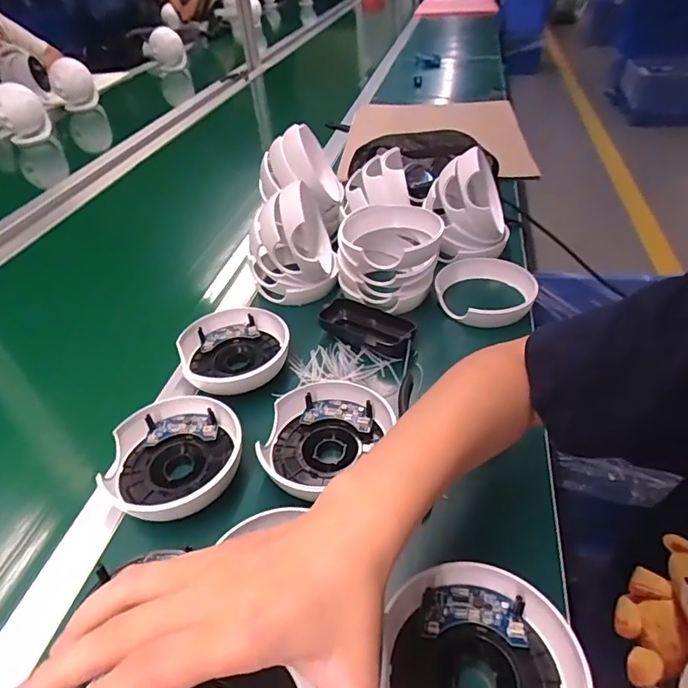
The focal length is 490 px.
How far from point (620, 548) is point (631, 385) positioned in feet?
0.709

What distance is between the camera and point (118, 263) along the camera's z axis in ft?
3.350

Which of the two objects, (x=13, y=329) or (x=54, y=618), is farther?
(x=13, y=329)

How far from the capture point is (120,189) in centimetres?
105.0

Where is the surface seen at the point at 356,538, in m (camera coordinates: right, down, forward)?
(0.005, 0.086, 0.218)

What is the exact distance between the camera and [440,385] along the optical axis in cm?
33.9

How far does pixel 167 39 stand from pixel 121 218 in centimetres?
122.0

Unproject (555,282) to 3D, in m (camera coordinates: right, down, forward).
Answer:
(0.408, -0.118, 0.953)

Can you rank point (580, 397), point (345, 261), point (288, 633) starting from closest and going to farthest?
point (288, 633)
point (580, 397)
point (345, 261)

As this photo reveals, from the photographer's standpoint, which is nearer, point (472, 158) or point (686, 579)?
point (686, 579)

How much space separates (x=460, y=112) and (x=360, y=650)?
148.0 centimetres

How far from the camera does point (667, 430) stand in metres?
0.284

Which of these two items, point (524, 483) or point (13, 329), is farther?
point (13, 329)

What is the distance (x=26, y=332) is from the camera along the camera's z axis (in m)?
0.882

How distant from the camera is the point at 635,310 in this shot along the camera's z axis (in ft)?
0.919

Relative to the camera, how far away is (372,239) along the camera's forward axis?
2.174ft

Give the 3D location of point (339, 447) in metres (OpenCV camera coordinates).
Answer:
(-0.004, 0.095, 0.450)

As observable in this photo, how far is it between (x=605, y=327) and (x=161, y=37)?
2.104m

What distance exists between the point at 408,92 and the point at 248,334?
1303 millimetres

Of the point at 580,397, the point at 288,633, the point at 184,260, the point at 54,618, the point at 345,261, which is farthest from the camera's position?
the point at 184,260

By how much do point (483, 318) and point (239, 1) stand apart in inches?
66.52

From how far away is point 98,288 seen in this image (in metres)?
0.977

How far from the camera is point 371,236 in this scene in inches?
25.98
